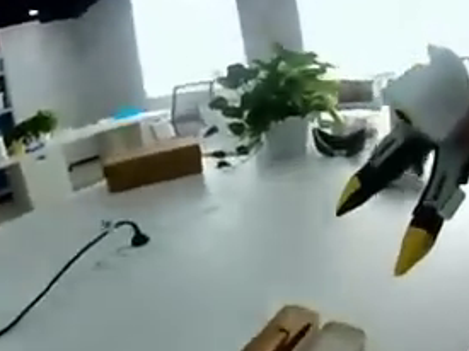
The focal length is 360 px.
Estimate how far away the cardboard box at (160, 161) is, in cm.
109.5
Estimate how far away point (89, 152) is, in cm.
466.1
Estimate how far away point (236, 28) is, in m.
3.080
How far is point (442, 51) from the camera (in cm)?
23.5
